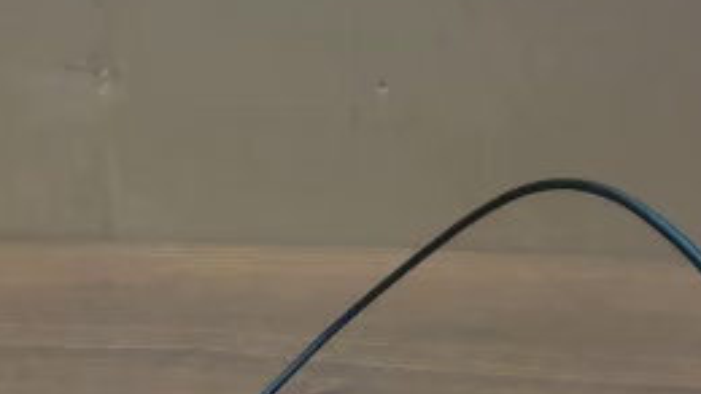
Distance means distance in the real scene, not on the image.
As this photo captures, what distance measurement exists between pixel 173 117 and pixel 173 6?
75mm

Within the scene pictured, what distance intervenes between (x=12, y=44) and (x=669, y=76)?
1.433ft

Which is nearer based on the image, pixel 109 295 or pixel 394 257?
pixel 109 295

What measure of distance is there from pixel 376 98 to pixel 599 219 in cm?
17.5

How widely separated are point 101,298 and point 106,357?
0.249ft

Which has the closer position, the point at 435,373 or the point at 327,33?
the point at 435,373

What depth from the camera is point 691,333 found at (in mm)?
533

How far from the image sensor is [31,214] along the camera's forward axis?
63.2cm

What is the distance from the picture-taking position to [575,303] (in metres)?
0.565

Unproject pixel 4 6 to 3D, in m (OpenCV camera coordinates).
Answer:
(-0.237, -0.131, 0.586)

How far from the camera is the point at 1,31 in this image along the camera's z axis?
59.1 cm

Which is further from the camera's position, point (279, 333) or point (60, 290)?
point (60, 290)

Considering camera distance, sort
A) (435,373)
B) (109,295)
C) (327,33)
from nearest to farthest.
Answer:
(435,373), (109,295), (327,33)

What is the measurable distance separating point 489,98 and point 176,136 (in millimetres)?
213

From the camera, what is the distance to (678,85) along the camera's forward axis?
60.0 cm

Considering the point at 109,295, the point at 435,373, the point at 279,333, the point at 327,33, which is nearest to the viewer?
the point at 435,373

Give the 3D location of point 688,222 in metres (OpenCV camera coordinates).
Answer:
(0.226, 0.019, 0.628)

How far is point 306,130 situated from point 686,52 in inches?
9.65

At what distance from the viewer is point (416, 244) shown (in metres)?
0.636

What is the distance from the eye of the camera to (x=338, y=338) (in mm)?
512

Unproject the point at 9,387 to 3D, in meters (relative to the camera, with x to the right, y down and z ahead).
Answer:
(-0.183, 0.102, 0.445)

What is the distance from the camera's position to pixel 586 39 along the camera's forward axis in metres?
0.591

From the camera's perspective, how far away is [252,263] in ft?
1.981
